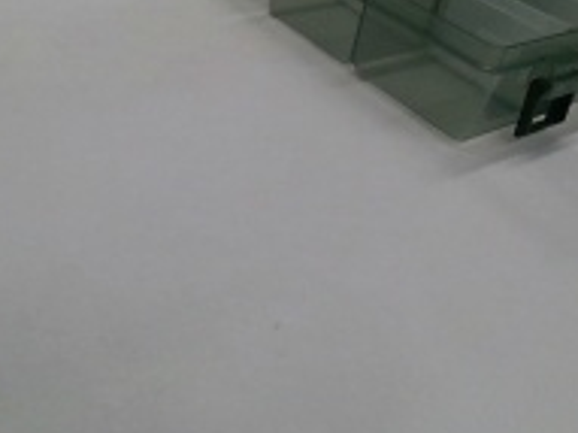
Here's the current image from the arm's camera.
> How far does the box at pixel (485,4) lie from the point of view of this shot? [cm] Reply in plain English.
Relative to the camera, the box at pixel (485,4) sits at a depth of 28.1 cm.
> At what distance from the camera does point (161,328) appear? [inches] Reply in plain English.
Measured from the camera, point (161,328) is 6.7 in away.
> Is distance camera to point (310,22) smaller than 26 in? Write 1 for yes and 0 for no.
1
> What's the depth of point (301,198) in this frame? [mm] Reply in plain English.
Seen from the camera, point (301,198) lies at a depth of 221 mm.
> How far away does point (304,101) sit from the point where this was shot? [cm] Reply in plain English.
From where the picture was taken, point (304,101) is about 26.8 cm away.
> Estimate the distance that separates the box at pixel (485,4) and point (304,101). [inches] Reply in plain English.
Point (304,101) lies at a distance from the box at pixel (485,4) of about 3.5 in.
